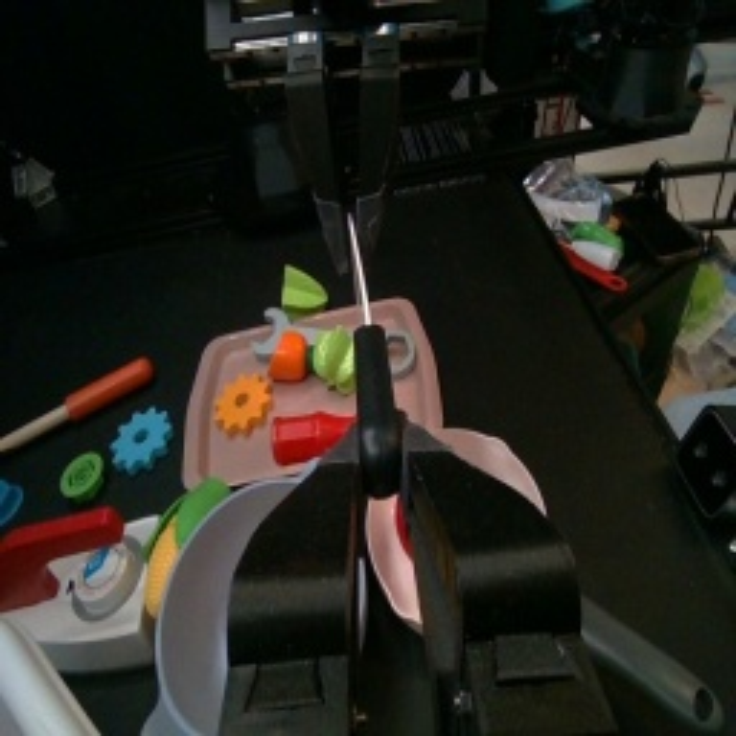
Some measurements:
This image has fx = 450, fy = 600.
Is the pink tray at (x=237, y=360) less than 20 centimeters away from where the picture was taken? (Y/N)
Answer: N
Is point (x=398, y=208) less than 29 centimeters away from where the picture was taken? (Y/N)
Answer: N
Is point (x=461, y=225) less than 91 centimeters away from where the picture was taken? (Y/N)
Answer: Y
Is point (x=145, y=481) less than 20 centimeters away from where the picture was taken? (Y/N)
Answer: N
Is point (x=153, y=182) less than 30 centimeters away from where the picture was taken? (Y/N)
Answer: N
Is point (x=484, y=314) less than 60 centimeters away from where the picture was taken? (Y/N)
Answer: Y
